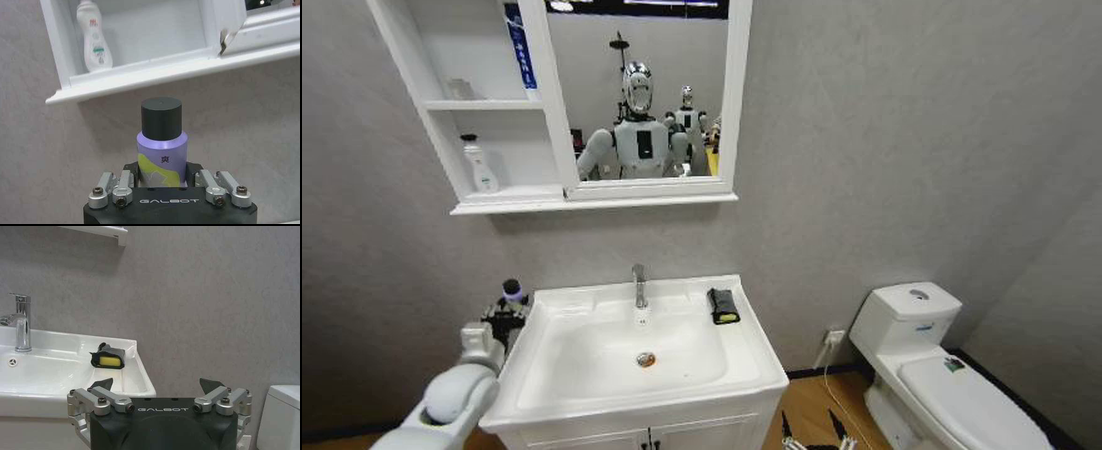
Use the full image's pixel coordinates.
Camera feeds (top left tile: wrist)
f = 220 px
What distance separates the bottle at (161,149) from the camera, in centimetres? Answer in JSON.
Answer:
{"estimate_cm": 17.5}
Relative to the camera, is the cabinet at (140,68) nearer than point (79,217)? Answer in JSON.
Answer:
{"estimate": true}
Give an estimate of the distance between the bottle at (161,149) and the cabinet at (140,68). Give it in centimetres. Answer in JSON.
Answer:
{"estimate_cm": 21.9}
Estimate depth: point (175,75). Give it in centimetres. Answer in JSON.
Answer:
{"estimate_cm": 34.2}
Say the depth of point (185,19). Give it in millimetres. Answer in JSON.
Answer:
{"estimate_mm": 450}
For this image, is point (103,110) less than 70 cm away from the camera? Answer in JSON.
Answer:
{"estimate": true}
